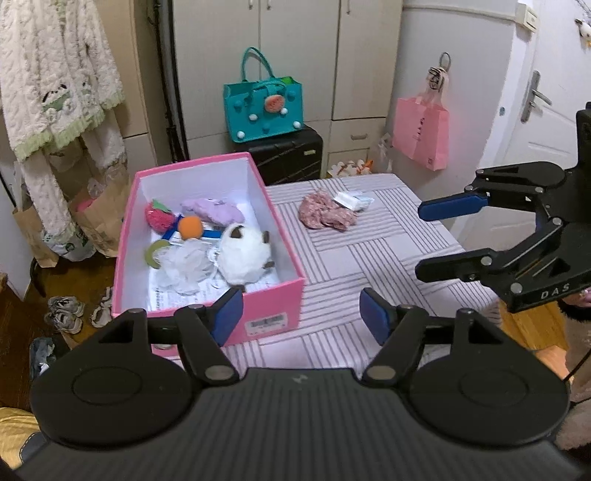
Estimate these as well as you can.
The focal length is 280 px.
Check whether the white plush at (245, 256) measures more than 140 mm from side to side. no
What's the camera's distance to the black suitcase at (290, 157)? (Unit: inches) 42.6 in
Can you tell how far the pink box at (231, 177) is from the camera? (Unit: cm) 48.6 cm
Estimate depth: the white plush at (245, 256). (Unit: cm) 35.7 cm
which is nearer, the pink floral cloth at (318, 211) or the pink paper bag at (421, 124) the pink floral cloth
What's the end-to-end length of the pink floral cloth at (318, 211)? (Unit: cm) 9.2 cm
